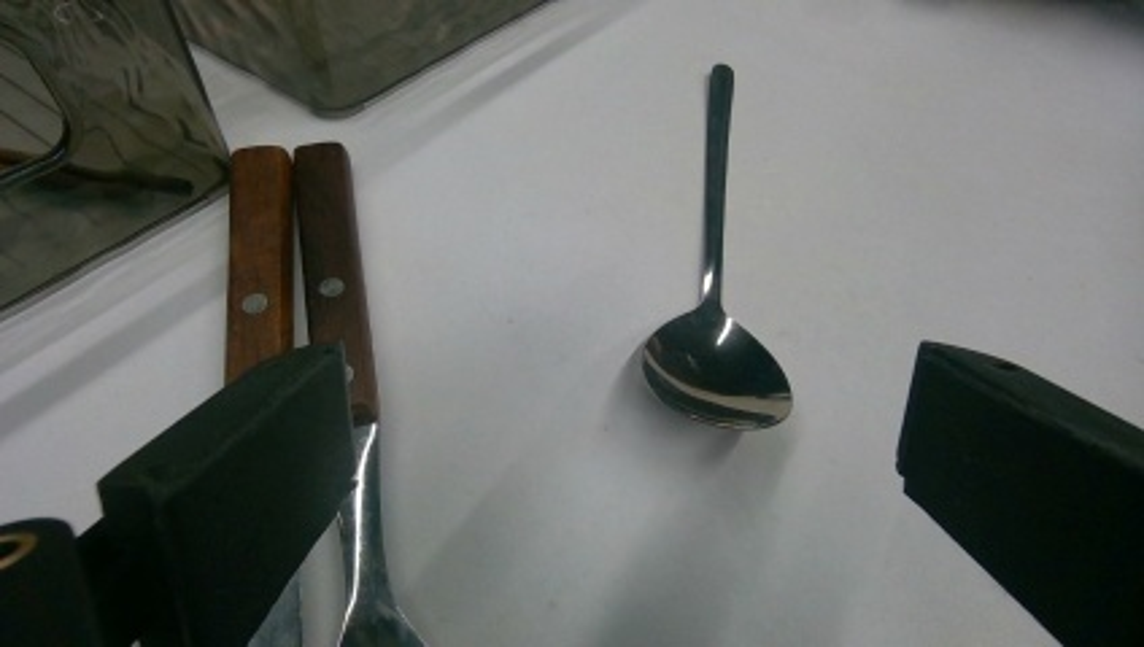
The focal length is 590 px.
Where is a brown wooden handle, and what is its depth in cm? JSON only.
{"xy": [260, 284], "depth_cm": 14.5}
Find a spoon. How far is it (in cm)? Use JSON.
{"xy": [713, 373], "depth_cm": 14.3}
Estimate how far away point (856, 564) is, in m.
0.13
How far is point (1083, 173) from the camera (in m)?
0.24
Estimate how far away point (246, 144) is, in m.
0.19
